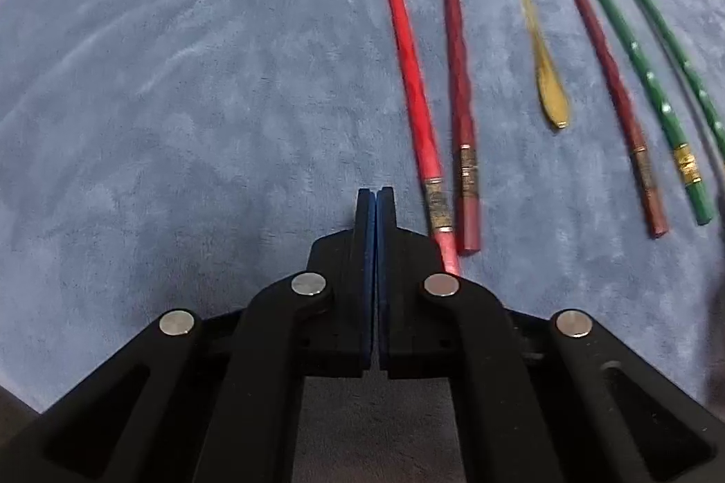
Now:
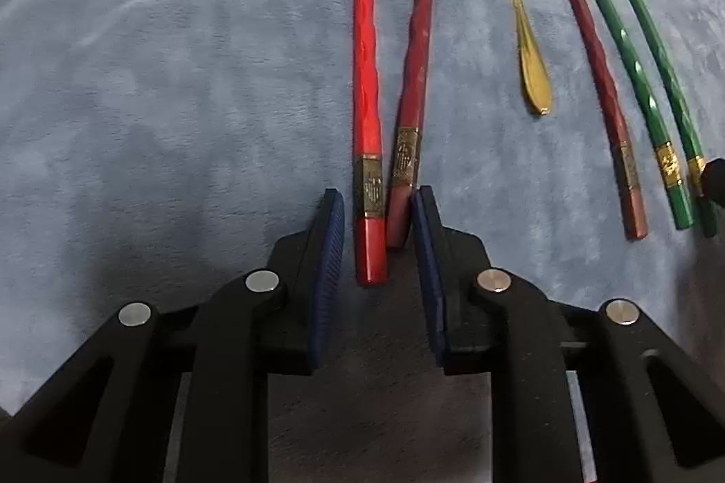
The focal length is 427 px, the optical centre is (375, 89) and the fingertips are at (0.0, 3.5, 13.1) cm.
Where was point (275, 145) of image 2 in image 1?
[323, 172]
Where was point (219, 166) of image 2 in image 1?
[274, 192]
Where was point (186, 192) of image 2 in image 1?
[246, 216]
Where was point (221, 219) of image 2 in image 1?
[278, 238]
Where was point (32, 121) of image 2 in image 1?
[97, 161]
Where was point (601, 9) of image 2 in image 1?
[613, 24]
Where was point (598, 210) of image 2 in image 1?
[619, 212]
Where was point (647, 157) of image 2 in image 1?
[665, 159]
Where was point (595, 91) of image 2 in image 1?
[611, 103]
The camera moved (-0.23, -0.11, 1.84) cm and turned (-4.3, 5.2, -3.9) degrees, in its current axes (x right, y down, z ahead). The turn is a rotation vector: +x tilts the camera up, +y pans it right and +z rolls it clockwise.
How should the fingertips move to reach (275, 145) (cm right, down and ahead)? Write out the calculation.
Same point in image 1: (323, 172)
Lens distortion: too large to triangulate
Estimated depth ≈ 13.1 cm
Right of the camera = (x - centre x) * depth / focal length = (275 - 375) * 13.1 / 427 = -3.1 cm
Down from the camera = (y - centre y) * depth / focal length = (145 - 89) * 13.1 / 427 = 1.7 cm
From the fingertips = (right, down, depth) - fingertips = (-3.1, 1.7, 13.1) - (0.0, 3.5, 13.1) = (-3.1, -1.8, 0.0) cm
Between the fingers? maybe
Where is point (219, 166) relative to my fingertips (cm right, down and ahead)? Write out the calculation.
Same point in image 1: (274, 192)
Lens distortion: small
With the camera's turn undone = (274, 192) rotated by (4.3, -5.2, 3.9) degrees = (228, 152)
Shift in y = 152 - 166 = -14 px
Pixels from centre = 152 - 89 = 63 px
Depth = (focal length * move down - pixels from centre * move ahead) / shift = (427 * (-0.11) - 63 * 1.84) / (-14) = (-46.97 - 115.92) / (-14) = -162.89 / (-14) = 11.6 cm
Right of the camera ≈ -4.5 cm
Down from the camera ≈ 2.2 cm
From the fingertips = (right, down, depth) - fingertips = (-4.5, 2.2, 11.6) - (0.0, 3.5, 13.1) = (-4.5, -1.3, -1.5) cm
Between the fingers? maybe
